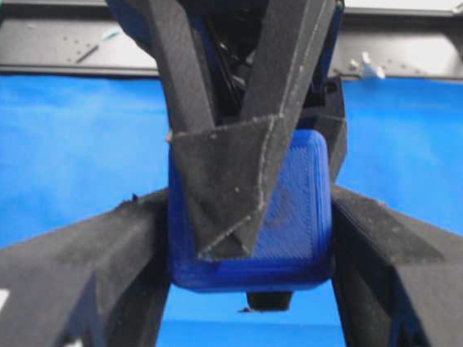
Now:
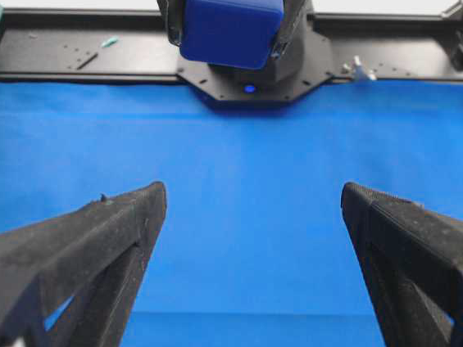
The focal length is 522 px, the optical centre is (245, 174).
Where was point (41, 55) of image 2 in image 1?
[40, 47]
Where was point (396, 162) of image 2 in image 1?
[403, 165]
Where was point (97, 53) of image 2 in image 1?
[97, 46]
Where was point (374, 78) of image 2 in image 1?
[382, 75]
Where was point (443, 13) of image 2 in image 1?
[455, 8]
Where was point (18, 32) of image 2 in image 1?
[16, 22]
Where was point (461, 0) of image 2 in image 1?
out of view
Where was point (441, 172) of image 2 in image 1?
[450, 176]
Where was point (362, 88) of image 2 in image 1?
[370, 86]
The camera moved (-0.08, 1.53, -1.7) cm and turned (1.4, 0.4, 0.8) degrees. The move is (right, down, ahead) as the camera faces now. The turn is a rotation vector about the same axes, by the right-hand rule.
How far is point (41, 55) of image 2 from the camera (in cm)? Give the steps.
Match in image 1: (40, 47)
Lens distortion: small
Without the rotation = (40, 47) rotated by (-1.4, -0.4, -0.8) degrees = (35, 63)
Shift in y = 63 - 55 = 8 px, too small to triangulate
Depth: about 73.9 cm
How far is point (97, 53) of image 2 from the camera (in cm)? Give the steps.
Match in image 1: (97, 46)
Lens distortion: small
Without the rotation = (97, 46) rotated by (-1.4, -0.4, -0.8) degrees = (92, 61)
Shift in y = 61 - 53 = 8 px, too small to triangulate
Depth: about 74.2 cm
